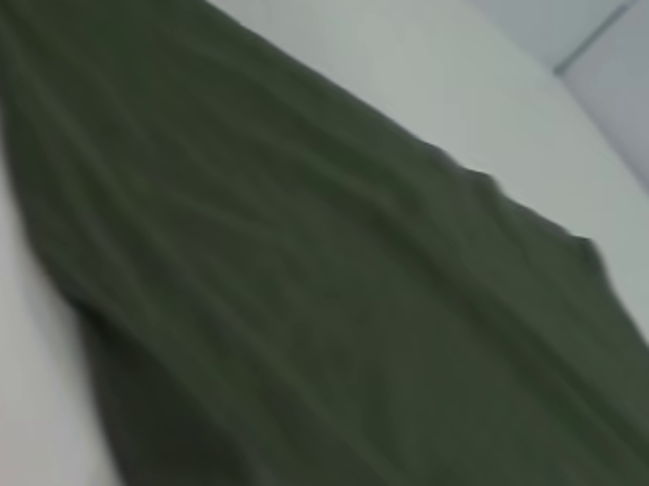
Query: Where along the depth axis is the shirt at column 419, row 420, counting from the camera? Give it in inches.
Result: Approximately 17.5 in
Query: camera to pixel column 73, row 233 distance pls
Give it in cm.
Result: Approximately 36.3 cm
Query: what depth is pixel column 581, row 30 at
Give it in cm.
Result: Approximately 133.2 cm
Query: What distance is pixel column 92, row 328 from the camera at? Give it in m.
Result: Approximately 0.336 m
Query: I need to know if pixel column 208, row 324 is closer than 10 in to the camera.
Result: No
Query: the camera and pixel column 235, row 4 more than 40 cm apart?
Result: Yes
